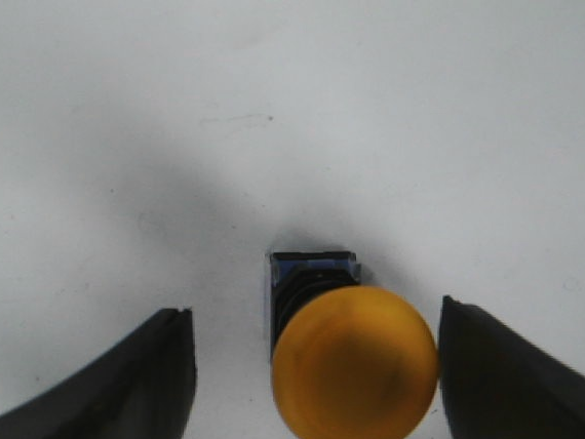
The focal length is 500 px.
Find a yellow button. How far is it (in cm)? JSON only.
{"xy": [354, 363], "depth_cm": 11.1}
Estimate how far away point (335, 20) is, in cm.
17.7
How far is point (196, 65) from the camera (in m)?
0.17
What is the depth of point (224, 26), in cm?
17.0
